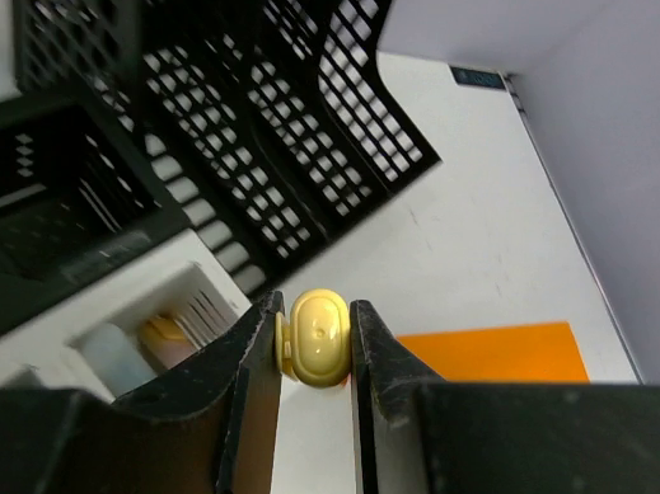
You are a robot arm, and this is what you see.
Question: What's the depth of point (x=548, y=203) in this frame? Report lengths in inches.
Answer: 27.0 inches.

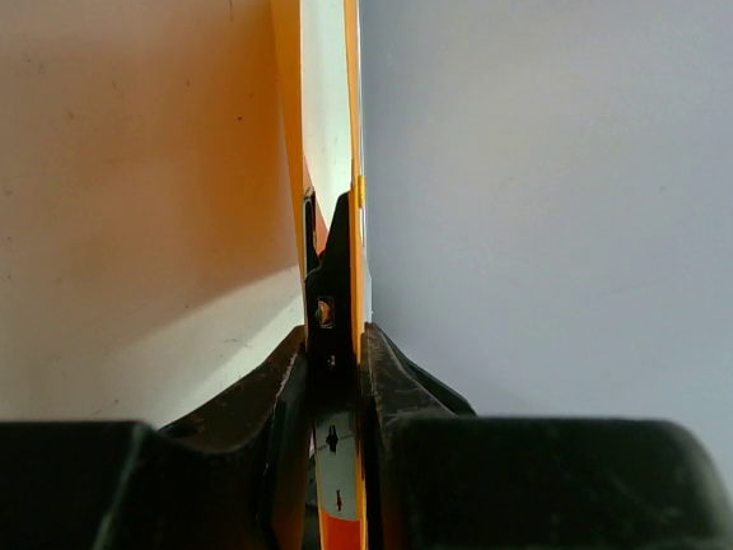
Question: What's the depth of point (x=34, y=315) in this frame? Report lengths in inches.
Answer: 9.2 inches.

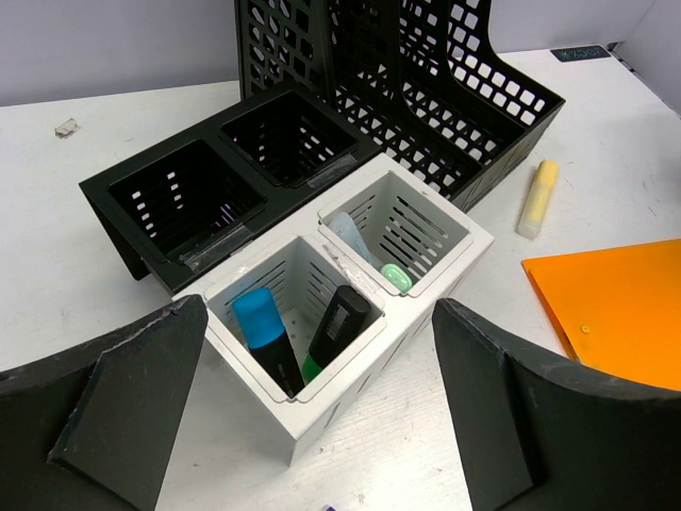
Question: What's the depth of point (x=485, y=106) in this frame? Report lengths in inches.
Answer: 20.2 inches.

